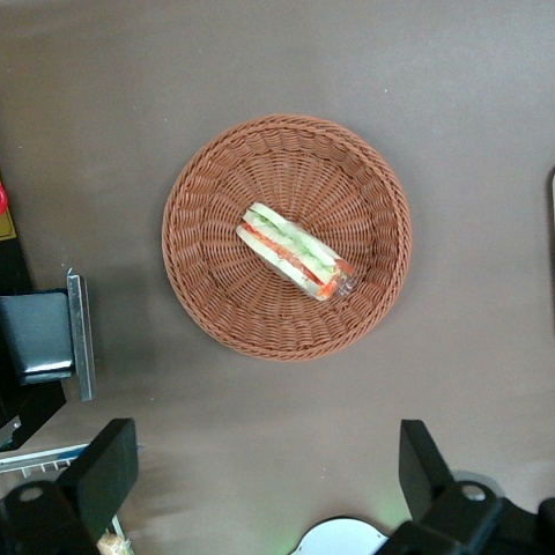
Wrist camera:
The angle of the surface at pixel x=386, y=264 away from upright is 29°.
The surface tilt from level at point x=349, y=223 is 3°.
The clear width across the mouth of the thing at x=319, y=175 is 27.4 centimetres.
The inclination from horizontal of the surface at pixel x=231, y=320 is 52°.
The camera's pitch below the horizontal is 75°.
